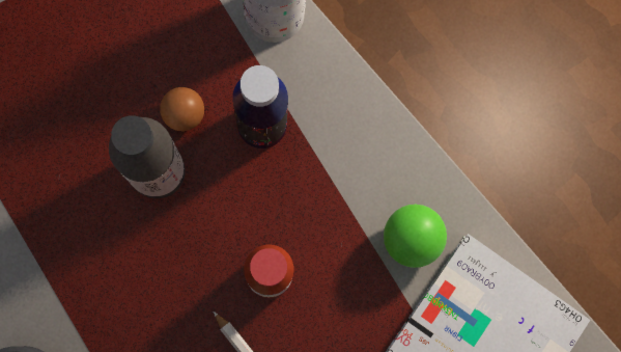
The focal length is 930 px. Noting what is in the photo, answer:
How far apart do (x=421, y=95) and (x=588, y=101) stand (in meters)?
0.296

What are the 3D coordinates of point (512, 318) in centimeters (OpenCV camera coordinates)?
(18.3, 12.8, 83.4)

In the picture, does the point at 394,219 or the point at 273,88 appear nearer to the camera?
the point at 273,88

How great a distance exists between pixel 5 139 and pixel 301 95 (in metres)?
0.273

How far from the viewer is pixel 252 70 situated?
736 millimetres

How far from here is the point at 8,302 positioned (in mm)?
838

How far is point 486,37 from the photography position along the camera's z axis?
5.374 ft

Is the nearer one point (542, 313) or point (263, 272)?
point (263, 272)

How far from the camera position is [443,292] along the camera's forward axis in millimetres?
836

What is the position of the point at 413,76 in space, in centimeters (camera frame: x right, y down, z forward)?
(17.9, -17.3, 162.1)

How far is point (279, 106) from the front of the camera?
2.505 ft

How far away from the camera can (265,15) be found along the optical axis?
81.6cm

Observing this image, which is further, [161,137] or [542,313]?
[542,313]

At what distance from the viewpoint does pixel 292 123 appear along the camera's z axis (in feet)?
2.870

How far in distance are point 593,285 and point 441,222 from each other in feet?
2.786

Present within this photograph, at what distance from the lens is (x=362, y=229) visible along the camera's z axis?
860 mm

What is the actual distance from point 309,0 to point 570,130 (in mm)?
856
